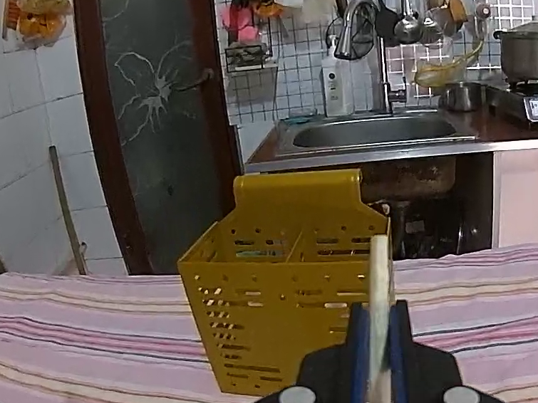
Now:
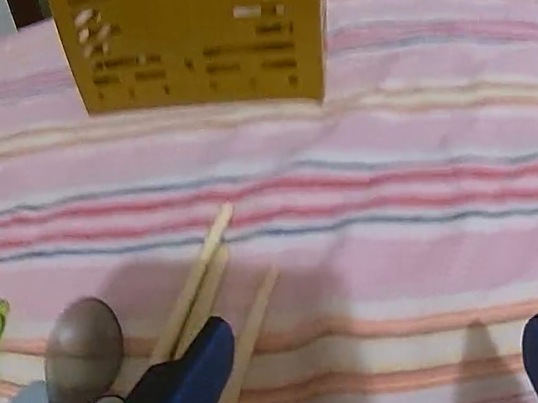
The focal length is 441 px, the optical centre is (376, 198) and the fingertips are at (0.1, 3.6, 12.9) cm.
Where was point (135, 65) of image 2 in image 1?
[260, 371]
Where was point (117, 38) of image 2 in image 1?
[247, 353]
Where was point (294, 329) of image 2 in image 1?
out of view
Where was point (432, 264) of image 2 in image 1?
out of view
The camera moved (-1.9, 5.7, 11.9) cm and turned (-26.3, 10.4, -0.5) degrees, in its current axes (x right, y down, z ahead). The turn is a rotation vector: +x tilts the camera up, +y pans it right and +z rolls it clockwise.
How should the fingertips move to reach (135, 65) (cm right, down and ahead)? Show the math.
Match in image 1: (260, 371)
Lens distortion: too large to triangulate
Depth ≈ 20.7 cm
Right of the camera ≈ -13.2 cm
Down from the camera ≈ -7.3 cm
Offset = (right, down, depth) - fingertips = (-13.2, -7.3, 20.7) - (0.1, 3.6, 12.9) = (-13.3, -10.9, 7.8) cm
Would the fingertips close on that exact spot? no
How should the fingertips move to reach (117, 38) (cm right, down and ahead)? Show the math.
Match in image 1: (247, 353)
Lens distortion: too large to triangulate
Depth ≈ 19.4 cm
Right of the camera ≈ -13.8 cm
Down from the camera ≈ -8.6 cm
Offset = (right, down, depth) - fingertips = (-13.8, -8.6, 19.4) - (0.1, 3.6, 12.9) = (-13.9, -12.2, 6.5) cm
Would the fingertips close on that exact spot? no
